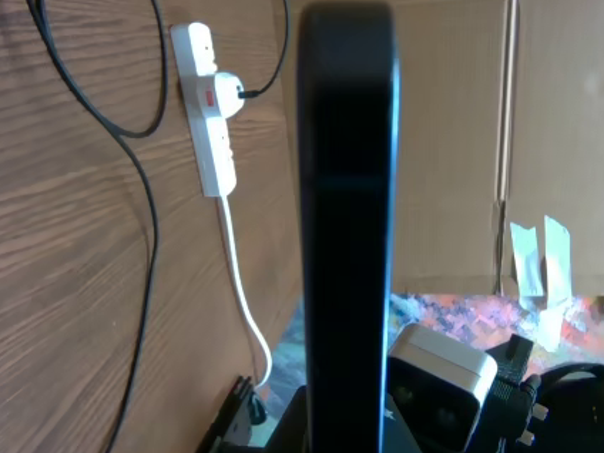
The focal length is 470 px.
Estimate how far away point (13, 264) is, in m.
0.322
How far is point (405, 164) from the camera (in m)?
0.947
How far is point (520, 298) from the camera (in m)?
1.026
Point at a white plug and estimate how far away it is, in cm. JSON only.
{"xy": [212, 87], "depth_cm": 52.6}
